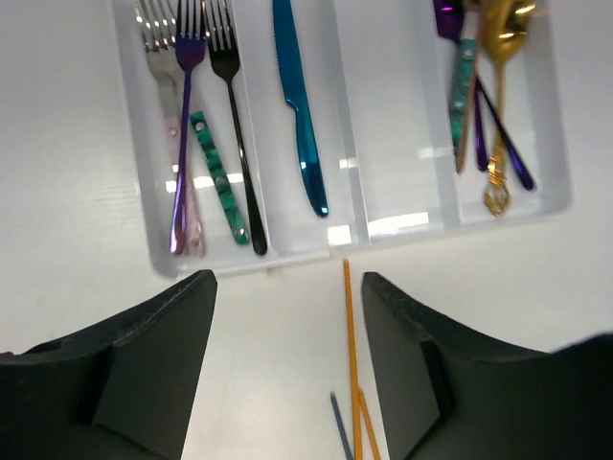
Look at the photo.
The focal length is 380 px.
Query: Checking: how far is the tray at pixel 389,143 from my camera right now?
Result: 33.2 centimetres
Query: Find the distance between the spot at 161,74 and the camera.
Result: 30.8 centimetres
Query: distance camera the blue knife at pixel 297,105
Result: 31.8 centimetres
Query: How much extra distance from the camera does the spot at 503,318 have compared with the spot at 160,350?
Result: 25.7 centimetres
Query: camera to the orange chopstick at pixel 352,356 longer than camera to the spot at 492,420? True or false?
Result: true
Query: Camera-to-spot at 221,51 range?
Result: 30.9 centimetres
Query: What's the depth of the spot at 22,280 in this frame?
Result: 30.5 centimetres
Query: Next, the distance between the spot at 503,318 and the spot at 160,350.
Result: 34.4 centimetres
